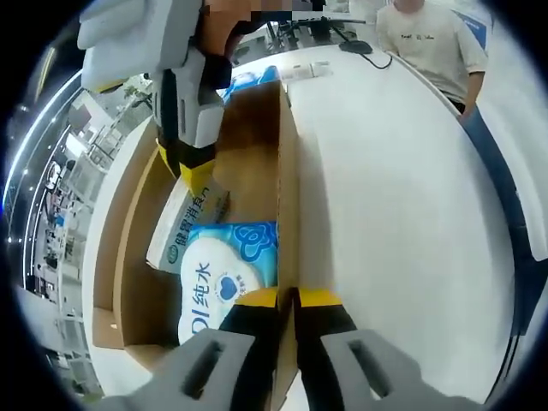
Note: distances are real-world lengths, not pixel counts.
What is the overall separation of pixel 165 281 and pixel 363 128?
31.4 centimetres

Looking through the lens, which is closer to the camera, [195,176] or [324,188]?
[195,176]

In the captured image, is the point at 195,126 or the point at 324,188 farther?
the point at 324,188

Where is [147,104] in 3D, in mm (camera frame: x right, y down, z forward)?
(-2443, -1897, 2131)

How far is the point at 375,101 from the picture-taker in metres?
0.230

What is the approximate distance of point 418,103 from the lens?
0.680ft

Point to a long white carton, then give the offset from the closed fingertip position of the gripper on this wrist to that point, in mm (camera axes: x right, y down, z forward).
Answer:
[182,224], offset (-96, -36, 32)

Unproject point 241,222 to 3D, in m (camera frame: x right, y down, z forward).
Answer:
(-0.049, 0.014, 0.203)

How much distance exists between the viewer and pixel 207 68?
0.078 meters

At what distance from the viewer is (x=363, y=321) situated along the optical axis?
12.8 centimetres

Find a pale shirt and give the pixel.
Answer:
[428, 38]

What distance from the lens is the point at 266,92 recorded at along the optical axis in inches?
6.75

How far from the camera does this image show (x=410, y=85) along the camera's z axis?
231mm

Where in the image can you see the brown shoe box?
[285, 163]

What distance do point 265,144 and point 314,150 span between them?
72 mm

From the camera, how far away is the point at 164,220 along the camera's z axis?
0.501ft

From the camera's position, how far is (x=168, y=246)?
0.143 metres

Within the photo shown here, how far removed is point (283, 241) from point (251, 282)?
3.5cm

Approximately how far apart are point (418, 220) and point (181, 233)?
23.8cm

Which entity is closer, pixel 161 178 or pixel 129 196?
pixel 161 178
